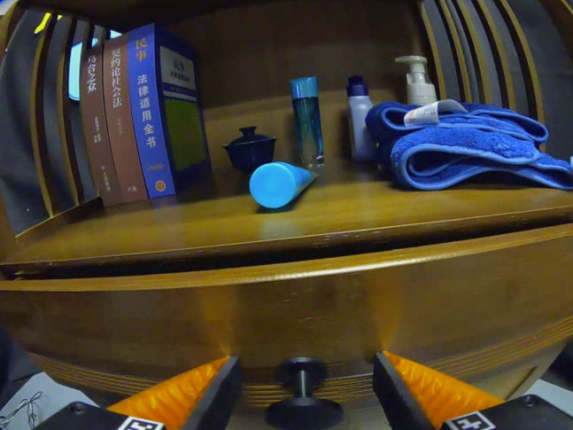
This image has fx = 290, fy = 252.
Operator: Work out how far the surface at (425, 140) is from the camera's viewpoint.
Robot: 7.1 in
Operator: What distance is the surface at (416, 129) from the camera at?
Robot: 7.7 in
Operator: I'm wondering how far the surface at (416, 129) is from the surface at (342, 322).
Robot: 6.7 in
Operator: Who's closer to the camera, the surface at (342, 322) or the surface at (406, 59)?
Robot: the surface at (342, 322)
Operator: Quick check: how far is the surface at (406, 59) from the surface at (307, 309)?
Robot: 16.7 in
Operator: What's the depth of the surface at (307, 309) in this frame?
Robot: 4.5 in
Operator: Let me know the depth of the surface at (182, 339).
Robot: 4.8 in
